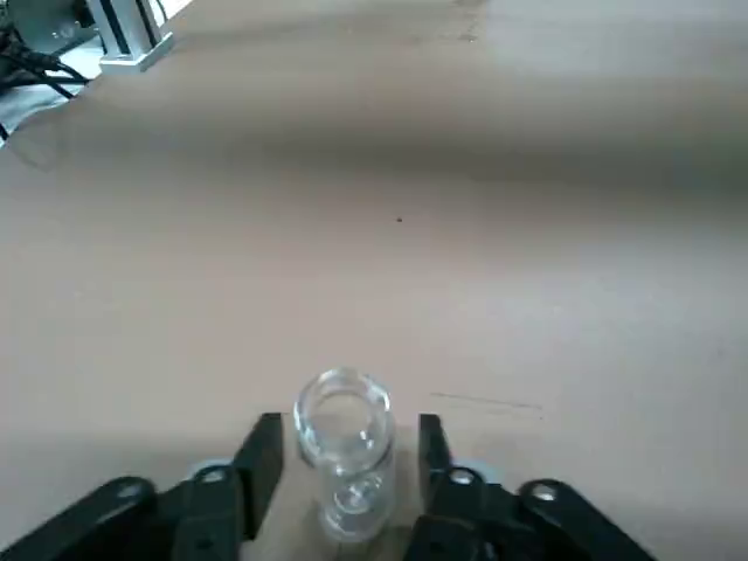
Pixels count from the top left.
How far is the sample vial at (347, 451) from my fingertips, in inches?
1.2
